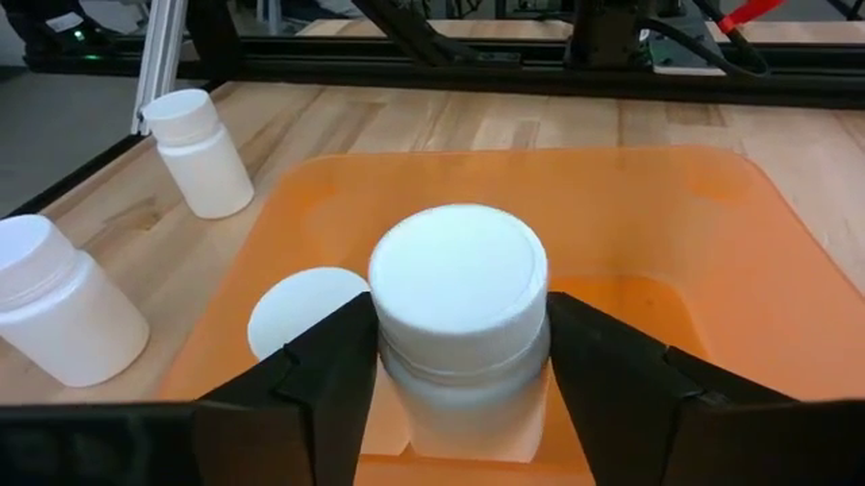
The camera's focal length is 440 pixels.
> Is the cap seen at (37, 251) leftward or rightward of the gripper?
left
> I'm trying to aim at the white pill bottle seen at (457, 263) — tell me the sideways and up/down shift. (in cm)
left 0.5 cm, up 2.0 cm
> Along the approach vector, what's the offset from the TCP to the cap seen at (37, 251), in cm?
5.2 cm
